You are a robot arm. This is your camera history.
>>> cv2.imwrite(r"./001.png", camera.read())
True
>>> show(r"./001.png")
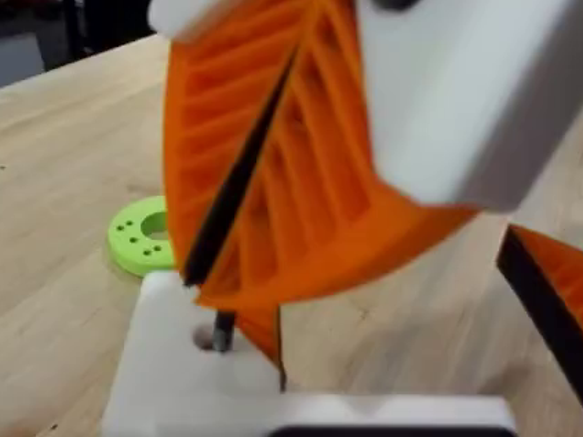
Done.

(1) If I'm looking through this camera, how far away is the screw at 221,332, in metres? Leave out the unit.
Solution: 0.15
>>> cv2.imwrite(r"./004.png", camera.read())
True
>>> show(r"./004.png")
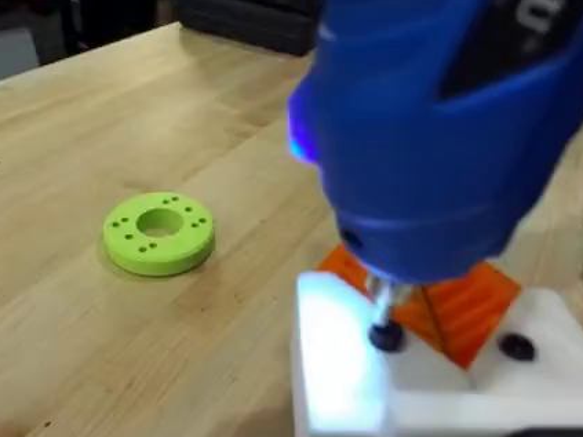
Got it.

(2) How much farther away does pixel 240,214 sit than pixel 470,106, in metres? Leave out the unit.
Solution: 0.37
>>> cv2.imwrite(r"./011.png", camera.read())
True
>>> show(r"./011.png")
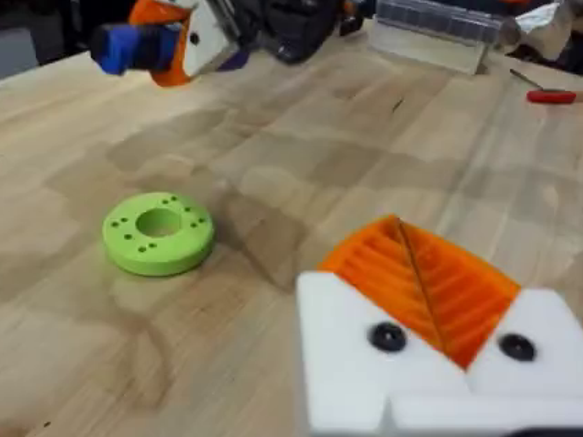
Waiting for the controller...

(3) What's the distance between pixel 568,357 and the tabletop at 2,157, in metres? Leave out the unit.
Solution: 0.52
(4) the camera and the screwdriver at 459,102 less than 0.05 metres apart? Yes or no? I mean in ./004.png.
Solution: no
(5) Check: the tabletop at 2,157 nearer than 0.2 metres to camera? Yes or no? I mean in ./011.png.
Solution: no
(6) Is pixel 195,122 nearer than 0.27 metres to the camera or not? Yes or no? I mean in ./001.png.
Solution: yes
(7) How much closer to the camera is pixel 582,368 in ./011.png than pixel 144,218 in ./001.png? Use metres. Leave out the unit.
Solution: 0.30
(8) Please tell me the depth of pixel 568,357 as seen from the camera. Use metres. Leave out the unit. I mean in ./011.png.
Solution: 0.11
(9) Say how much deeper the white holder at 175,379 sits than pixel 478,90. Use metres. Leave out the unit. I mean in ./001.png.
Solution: 0.04
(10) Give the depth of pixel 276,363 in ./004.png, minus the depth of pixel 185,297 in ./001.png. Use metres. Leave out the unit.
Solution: 0.20
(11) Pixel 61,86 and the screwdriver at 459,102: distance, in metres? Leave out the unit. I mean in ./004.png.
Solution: 0.64
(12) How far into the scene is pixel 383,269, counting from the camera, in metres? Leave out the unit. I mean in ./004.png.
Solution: 0.13
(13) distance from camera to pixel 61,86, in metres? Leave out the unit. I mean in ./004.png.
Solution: 0.62
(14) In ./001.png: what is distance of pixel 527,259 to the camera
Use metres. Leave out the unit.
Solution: 0.15
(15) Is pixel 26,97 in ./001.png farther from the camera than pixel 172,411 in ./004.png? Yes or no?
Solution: yes
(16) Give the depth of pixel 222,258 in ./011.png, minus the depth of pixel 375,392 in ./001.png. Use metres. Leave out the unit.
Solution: 0.08
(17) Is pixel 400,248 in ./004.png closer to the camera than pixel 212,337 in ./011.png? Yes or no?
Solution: yes
